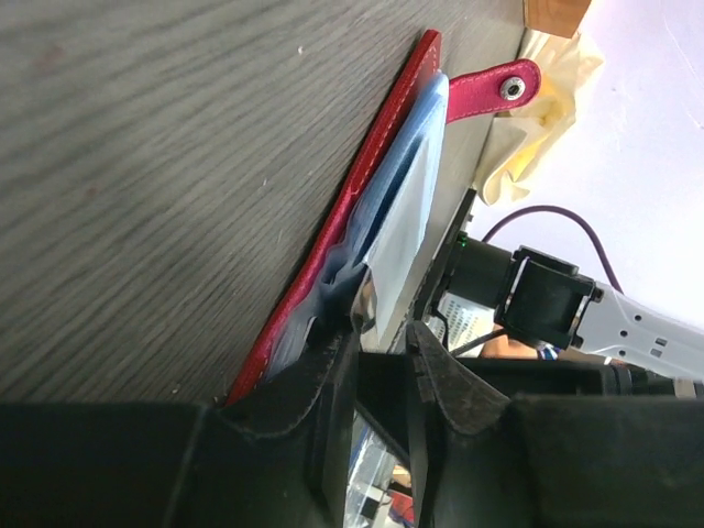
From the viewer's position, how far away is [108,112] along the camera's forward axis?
0.150 feet

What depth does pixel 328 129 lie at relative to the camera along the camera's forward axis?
9.6 cm

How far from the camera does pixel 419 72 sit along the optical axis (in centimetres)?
12.7

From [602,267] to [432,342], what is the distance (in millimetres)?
779

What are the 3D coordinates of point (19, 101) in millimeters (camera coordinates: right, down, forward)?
(-25, -12, 38)

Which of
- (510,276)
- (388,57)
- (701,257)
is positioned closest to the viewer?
(388,57)

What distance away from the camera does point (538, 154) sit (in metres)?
0.518

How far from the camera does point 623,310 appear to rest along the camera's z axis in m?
0.406

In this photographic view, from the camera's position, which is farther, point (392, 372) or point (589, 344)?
point (589, 344)

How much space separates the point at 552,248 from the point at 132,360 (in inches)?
32.32

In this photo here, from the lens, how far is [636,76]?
0.585 meters

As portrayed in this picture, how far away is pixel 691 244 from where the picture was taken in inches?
27.18

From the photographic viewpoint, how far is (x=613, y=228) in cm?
72.9

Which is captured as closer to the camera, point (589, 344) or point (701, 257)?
point (589, 344)

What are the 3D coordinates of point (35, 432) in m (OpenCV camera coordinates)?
(-0.022, 0.012, 0.035)

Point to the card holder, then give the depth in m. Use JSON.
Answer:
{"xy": [359, 198], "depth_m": 0.117}

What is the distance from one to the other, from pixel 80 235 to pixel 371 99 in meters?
0.082

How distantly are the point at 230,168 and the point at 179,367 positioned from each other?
32 millimetres
